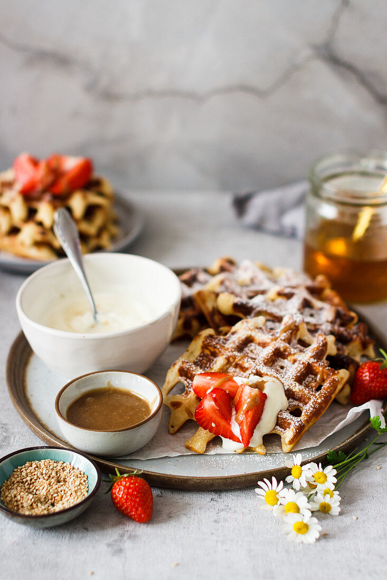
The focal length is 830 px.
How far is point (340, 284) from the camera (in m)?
0.79
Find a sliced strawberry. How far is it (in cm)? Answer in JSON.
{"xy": [248, 411], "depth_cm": 57.0}
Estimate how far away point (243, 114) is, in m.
0.98
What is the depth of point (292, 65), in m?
0.94
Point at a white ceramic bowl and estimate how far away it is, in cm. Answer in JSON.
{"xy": [100, 344], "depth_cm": 59.9}
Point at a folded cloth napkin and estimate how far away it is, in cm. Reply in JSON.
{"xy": [273, 209], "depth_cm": 94.9}
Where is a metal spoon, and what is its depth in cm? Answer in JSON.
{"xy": [73, 249], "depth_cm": 68.6}
